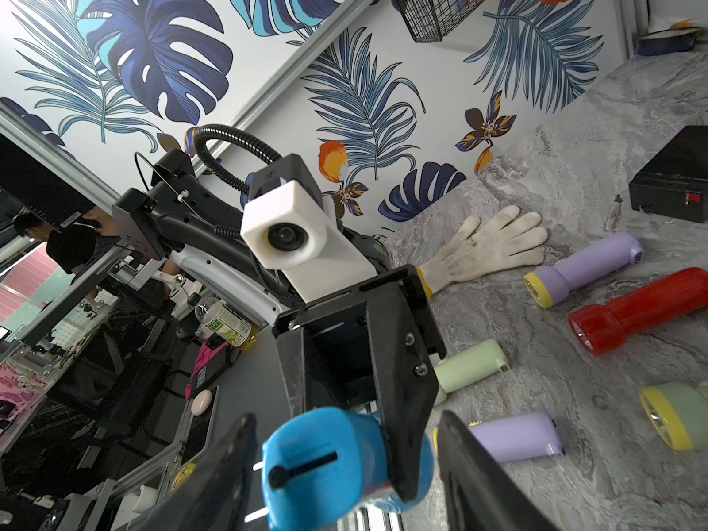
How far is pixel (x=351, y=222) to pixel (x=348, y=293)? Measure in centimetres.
Just about 60.9 cm.
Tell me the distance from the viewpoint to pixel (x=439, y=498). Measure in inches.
13.6 in or so.
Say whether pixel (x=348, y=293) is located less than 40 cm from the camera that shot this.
yes
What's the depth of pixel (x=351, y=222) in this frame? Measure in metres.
Approximately 0.777 m.
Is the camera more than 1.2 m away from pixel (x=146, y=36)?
no
